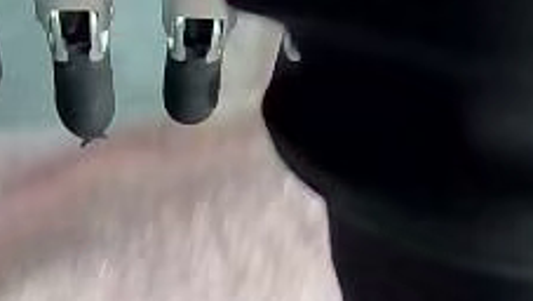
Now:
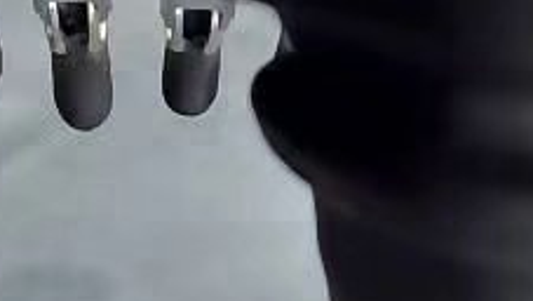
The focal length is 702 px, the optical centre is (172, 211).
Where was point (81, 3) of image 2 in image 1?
on the gripper
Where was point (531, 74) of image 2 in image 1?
on the gripper
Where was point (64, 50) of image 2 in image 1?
on the gripper
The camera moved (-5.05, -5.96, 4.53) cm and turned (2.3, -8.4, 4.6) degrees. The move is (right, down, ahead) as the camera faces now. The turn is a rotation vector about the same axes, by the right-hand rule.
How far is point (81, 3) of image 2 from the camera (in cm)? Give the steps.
Match in image 1: it moves with the camera, so can't triangulate
Depth ≈ 15.2 cm
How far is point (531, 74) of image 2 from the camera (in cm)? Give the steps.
Match in image 1: it moves with the camera, so can't triangulate
Depth ≈ 5.6 cm
